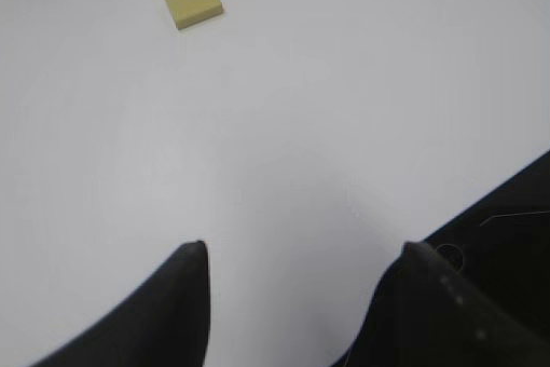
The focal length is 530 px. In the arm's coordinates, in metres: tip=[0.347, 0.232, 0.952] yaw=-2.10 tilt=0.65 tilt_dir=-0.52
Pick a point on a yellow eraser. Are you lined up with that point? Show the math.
Yellow eraser: at (193, 3)
Going straight down, the gripper lands at: (295, 288)
Offset right in the picture ≈ -0.066 m
Offset up in the picture ≈ 0.172 m
Picture right, in the arm's axes = (cos(yaw), sin(yaw)) = (cos(-2.10), sin(-2.10)) = (-0.505, -0.863)
Picture up, in the arm's axes = (-sin(yaw), cos(yaw)) = (0.863, -0.505)
Move = offset right × picture right + offset up × picture up = -0.066 × (-0.505, -0.863) + 0.172 × (0.863, -0.505) = (0.182, -0.030) m
New position = tip + move = (0.347, 0.232) + (0.182, -0.030) = (0.529, 0.202) m
Length of the move = √(0.182² + (-0.030)²) = 0.184 m
Lined up (within 0.02 m)? 0.184 ≥ 0.02, so no
